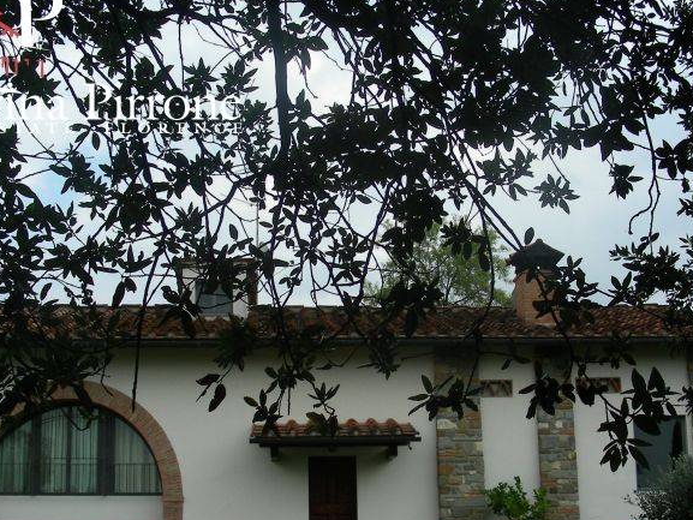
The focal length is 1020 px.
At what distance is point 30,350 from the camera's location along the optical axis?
559 centimetres

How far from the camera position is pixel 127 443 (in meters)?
16.0

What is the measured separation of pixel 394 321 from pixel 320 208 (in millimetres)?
832

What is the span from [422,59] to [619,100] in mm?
972

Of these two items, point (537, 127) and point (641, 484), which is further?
point (641, 484)

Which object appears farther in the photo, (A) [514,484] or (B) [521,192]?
(A) [514,484]

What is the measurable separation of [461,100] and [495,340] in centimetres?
1096

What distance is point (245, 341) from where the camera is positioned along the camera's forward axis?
5.15 meters

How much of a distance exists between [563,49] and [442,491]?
38.5 ft

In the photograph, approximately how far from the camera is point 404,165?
4974 millimetres

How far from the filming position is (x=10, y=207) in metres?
6.14

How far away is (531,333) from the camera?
643 inches

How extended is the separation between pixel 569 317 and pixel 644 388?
20.4 inches

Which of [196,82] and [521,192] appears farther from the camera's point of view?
[196,82]

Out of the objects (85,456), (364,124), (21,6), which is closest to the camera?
(364,124)

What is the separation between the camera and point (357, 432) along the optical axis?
50.0 ft

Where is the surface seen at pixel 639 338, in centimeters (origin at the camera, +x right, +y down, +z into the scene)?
(463, 123, 1602)

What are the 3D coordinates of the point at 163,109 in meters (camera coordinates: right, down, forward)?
(-1.13, -0.93, 6.40)

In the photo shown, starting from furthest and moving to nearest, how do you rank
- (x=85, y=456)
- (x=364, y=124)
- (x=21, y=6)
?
(x=85, y=456) > (x=21, y=6) > (x=364, y=124)

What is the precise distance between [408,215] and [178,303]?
4.07ft

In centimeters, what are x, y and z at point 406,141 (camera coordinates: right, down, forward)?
(29, -58, 499)

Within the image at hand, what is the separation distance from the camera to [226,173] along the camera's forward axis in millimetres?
6102

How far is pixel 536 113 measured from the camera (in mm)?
5049
